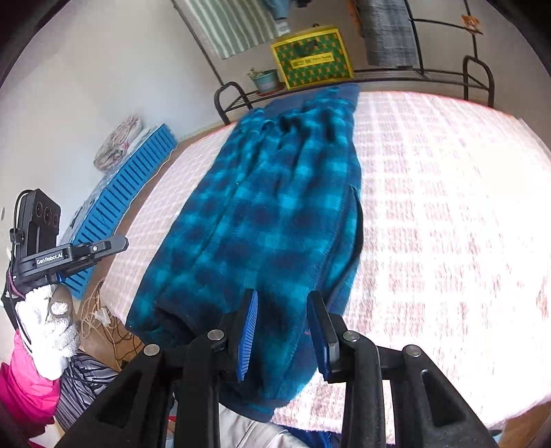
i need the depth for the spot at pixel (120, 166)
That's 146 centimetres.
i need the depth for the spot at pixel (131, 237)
That's 48 centimetres.
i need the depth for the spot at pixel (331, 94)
That's 38 centimetres.
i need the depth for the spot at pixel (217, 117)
That's 161 centimetres.
